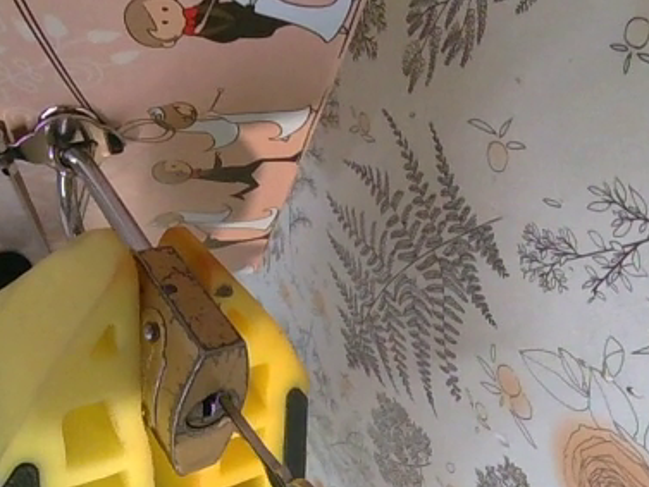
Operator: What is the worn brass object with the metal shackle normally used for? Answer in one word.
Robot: Locking
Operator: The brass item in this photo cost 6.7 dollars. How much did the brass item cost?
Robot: 6.7 dollars
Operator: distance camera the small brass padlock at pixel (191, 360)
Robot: The camera depth at the small brass padlock at pixel (191, 360) is 9.7 centimetres.
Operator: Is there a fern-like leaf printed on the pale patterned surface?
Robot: Yes, there is.
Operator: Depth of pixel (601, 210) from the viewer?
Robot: From the lens, pixel (601, 210) is about 14.4 centimetres away.
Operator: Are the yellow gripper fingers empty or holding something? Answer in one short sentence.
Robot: They are holding something.
